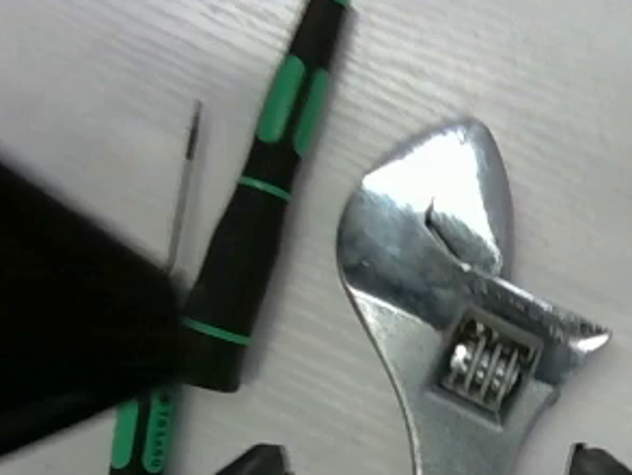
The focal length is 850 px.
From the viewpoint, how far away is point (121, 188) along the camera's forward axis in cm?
21.9

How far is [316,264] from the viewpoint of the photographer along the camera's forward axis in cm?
20.7

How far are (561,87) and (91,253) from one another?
142 mm

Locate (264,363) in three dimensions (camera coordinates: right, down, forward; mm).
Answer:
(-12, 31, 207)

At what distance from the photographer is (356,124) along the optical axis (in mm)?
208

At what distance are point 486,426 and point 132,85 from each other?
11.9cm

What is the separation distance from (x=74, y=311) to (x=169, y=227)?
130 millimetres

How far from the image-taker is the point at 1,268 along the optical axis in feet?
0.263

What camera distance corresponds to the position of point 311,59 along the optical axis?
204 mm

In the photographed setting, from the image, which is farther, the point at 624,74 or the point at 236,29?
the point at 236,29

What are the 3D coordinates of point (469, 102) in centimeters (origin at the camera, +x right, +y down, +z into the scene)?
(3.6, -3.2, 20.3)

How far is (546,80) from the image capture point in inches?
7.86

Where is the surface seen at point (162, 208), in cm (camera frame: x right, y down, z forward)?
(-3.7, -0.7, 21.6)

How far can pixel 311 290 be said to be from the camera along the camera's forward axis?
20.6cm

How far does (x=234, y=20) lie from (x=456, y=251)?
0.259 feet

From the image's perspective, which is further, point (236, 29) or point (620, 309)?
point (236, 29)

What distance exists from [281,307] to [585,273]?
7.3 centimetres

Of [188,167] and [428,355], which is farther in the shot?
[188,167]

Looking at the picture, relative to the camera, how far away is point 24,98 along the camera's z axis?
227mm

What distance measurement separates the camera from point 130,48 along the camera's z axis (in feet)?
0.729
